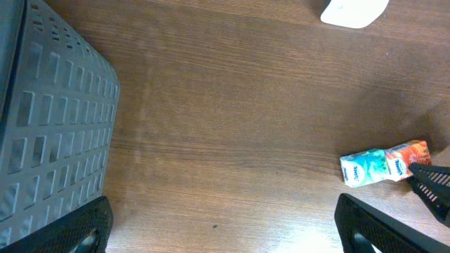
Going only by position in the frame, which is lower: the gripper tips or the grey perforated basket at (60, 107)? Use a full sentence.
In the frame, the gripper tips appear lower than the grey perforated basket at (60, 107).
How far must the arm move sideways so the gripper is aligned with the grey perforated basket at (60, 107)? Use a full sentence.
Compared with the fingertips, the grey perforated basket at (60, 107) sits off to the side by 16.1 cm left.
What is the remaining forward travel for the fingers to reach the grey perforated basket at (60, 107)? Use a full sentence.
The fingertips would draw even with the grey perforated basket at (60, 107) after a forward move of 13.4 cm.
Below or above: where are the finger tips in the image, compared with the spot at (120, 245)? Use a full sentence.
In the image, the finger tips are above the spot at (120, 245).
